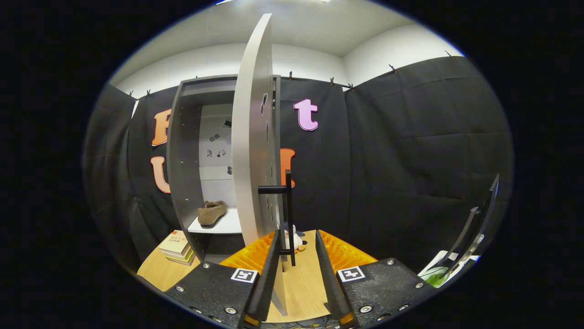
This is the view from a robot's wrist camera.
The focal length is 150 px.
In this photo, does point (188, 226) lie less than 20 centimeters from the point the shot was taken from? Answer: yes
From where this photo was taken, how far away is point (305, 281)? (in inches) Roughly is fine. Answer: The camera is 5 inches from point (305, 281).
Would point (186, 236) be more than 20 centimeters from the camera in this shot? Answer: no
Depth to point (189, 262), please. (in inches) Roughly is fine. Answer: I'd estimate 5 inches.
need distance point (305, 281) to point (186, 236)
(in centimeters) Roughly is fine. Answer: About 14 centimeters.
